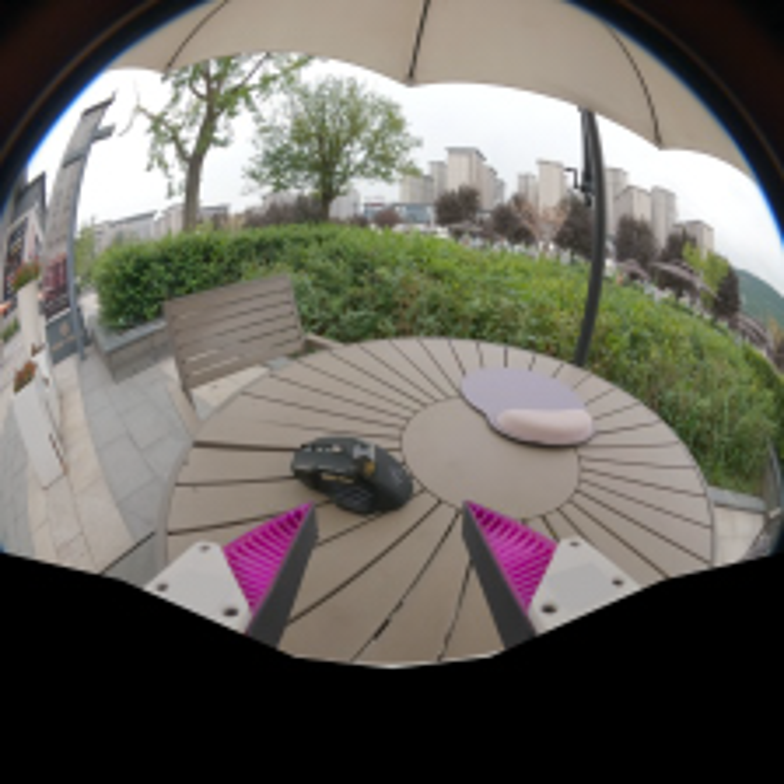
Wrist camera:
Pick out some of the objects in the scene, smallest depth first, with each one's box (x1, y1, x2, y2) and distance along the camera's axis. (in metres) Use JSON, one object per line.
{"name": "black computer mouse", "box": [290, 438, 413, 514], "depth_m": 0.288}
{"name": "purple mouse pad", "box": [462, 368, 592, 444], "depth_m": 0.455}
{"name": "wooden chair", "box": [164, 276, 340, 406], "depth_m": 0.950}

